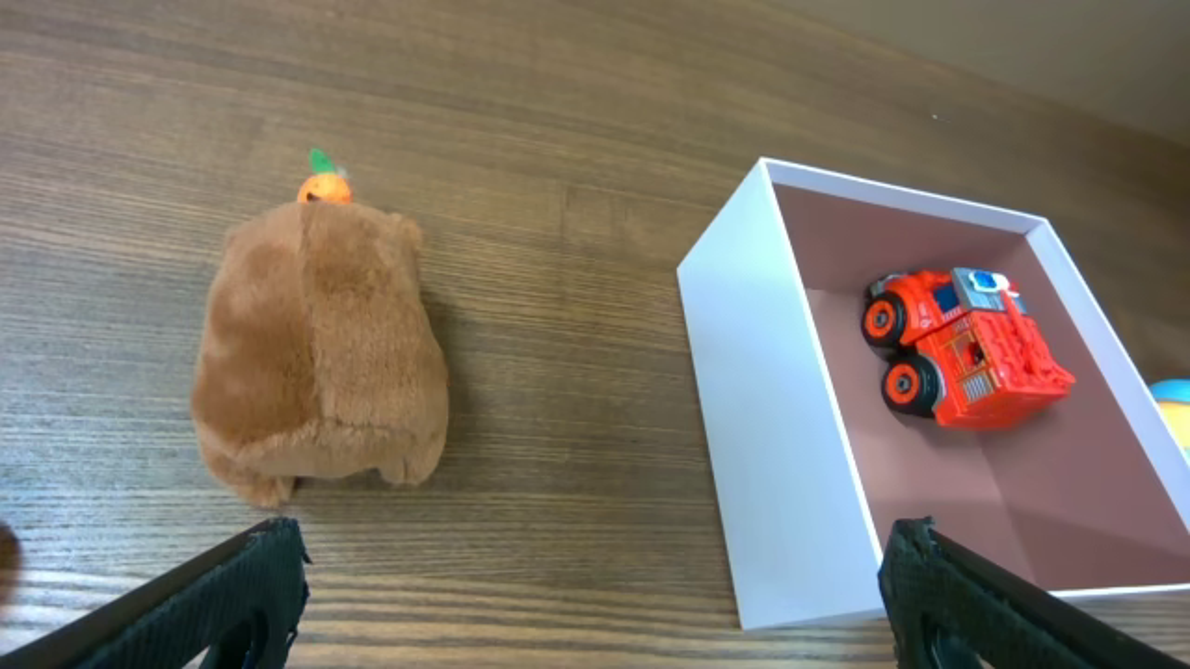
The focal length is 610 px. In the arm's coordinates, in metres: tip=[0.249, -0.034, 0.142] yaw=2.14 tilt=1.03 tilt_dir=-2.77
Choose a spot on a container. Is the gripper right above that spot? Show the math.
Container: at (781, 446)
Where the gripper would land: (460, 632)
Gap right in the image: about 0.108 m
Gap up in the image: about 0.064 m
Image right, in the arm's axes = (cos(yaw), sin(yaw)) = (cos(2.14), sin(2.14)) = (-0.539, 0.842)
Image up, in the arm's axes = (-sin(yaw), cos(yaw)) = (-0.842, -0.539)
Move = gap right * image right + gap up * image up = 0.108 * (-0.539, 0.842) + 0.064 * (-0.842, -0.539) = (-0.112, 0.056) m
Goal = tip + move = (0.249, -0.034) + (-0.112, 0.056) = (0.137, 0.022) m
Distance to move = sqrt((-0.112)^2 + 0.056^2) = 0.125 m
Lined up (within 0.02 m)? 0.125 >= 0.02, so no
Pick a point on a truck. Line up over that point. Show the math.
Truck: at (960, 348)
Where the gripper would land: (460, 632)
Gap right in the image: about 0.233 m
Gap up in the image: about 0.134 m
Image right, in the arm's axes = (cos(yaw), sin(yaw)) = (cos(2.14), sin(2.14)) = (-0.539, 0.842)
Image up, in the arm's axes = (-sin(yaw), cos(yaw)) = (-0.842, -0.539)
Move = gap right * image right + gap up * image up = 0.233 * (-0.539, 0.842) + 0.134 * (-0.842, -0.539) = (-0.238, 0.124) m
Goal = tip + move = (0.249, -0.034) + (-0.238, 0.124) = (0.011, 0.090) m
Distance to move = sqrt((-0.238)^2 + 0.124^2) = 0.268 m
Lined up before moving (within 0.02 m)? 0.268 >= 0.02, so no
